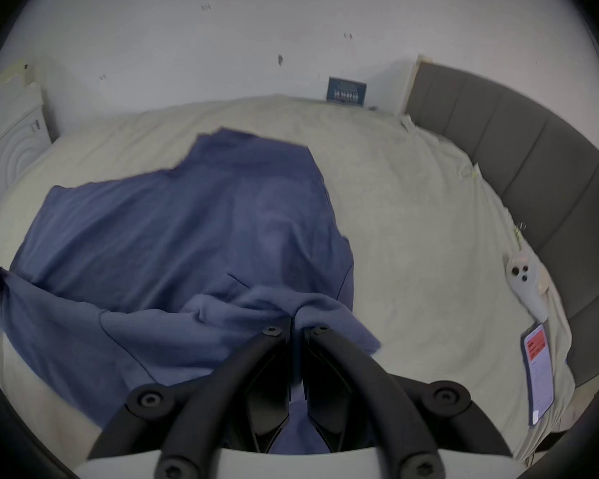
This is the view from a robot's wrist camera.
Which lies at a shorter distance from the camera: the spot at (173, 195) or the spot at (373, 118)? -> spot at (173, 195)
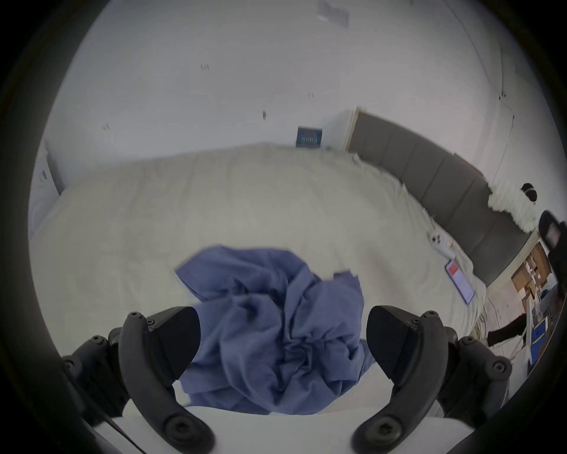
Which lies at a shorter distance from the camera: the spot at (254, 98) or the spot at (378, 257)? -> spot at (378, 257)
